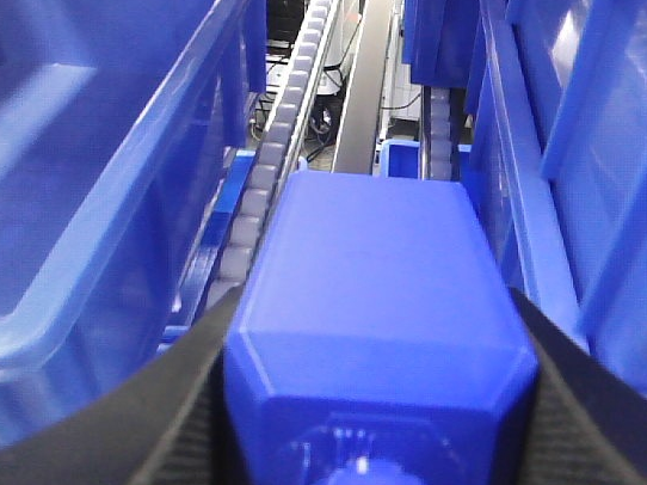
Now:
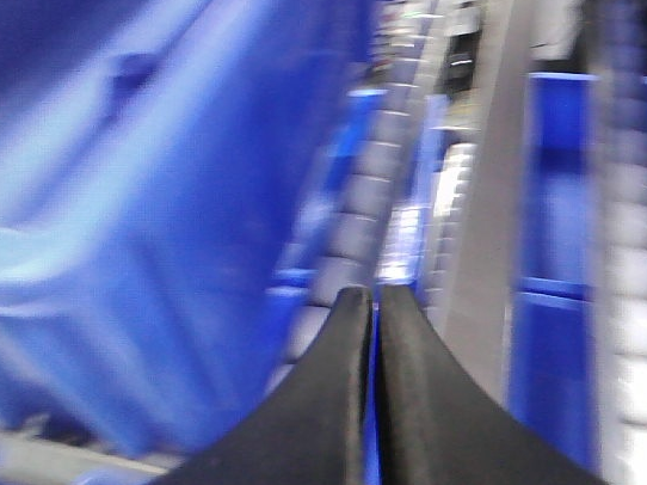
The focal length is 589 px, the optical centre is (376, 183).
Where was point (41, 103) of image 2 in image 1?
out of view
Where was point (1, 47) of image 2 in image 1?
out of view
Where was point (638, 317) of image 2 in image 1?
hidden
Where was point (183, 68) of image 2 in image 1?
[102, 194]
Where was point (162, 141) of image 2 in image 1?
[92, 253]
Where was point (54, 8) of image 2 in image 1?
out of view
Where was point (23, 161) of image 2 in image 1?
out of view
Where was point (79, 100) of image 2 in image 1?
out of view
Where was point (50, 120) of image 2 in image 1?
out of view
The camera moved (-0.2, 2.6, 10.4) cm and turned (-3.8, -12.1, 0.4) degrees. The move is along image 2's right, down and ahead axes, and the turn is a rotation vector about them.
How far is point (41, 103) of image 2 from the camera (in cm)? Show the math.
In image 1: out of view, so can't triangulate
Depth ≈ 46.8 cm
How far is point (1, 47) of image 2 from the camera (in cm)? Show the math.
In image 1: out of view, so can't triangulate
Depth ≈ 50.6 cm
